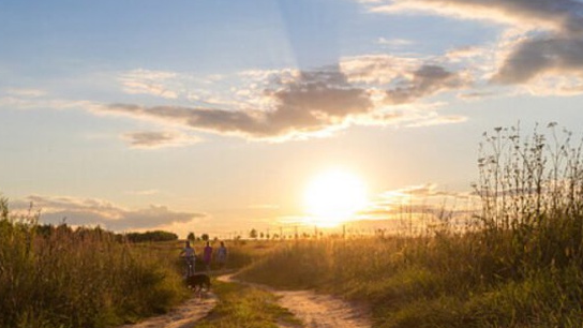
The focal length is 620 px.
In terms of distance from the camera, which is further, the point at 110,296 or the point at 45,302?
the point at 110,296

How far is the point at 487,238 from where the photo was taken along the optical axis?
479 inches

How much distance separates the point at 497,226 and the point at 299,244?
76.4 feet

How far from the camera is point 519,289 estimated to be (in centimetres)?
898

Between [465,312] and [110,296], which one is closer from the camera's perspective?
[465,312]

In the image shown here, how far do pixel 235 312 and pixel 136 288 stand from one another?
521 cm

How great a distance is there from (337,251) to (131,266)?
11589 mm

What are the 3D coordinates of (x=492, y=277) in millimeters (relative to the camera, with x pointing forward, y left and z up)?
(11264, -3734, -2104)

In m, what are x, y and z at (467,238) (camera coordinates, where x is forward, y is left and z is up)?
(13.43, -3.89, -1.64)

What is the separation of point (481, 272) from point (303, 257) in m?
20.9

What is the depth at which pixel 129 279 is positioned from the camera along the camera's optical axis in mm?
19260

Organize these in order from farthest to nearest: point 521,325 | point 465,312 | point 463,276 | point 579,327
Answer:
point 463,276 → point 465,312 → point 521,325 → point 579,327

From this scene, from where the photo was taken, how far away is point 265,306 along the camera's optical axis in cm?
1730

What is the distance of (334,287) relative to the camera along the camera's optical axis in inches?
874

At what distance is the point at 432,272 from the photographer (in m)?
13.9

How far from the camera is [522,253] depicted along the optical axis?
1077 centimetres

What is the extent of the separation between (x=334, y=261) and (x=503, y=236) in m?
16.1

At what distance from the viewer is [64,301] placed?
13861 mm

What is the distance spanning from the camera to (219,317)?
1530 centimetres

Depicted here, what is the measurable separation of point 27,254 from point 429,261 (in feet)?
30.8

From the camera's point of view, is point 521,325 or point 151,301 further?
point 151,301

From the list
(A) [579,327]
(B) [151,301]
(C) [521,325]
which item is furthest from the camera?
(B) [151,301]

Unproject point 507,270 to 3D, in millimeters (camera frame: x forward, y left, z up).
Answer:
(10994, -3924, -1940)
